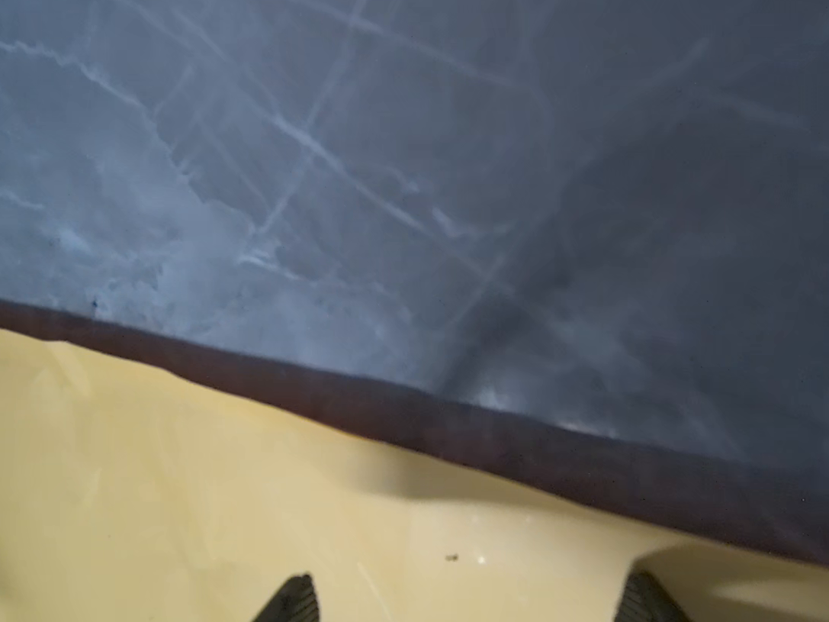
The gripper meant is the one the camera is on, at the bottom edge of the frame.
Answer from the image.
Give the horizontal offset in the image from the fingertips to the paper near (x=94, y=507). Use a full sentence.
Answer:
To line the gripper up with the paper, it needs to move 0.114m left.
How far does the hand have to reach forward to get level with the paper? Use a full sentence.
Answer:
In the pointing direction, the distance still to close between the jaws and the paper is 0.055m.
